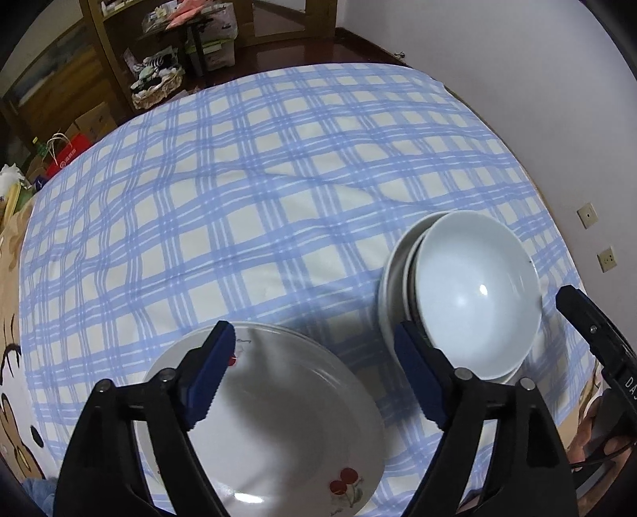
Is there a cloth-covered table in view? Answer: Yes
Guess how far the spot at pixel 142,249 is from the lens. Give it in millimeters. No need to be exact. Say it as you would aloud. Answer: One hundred ninety-nine millimetres
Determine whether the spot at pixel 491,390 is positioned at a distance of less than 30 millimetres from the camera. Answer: No
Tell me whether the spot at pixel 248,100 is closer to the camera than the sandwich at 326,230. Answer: Not in view
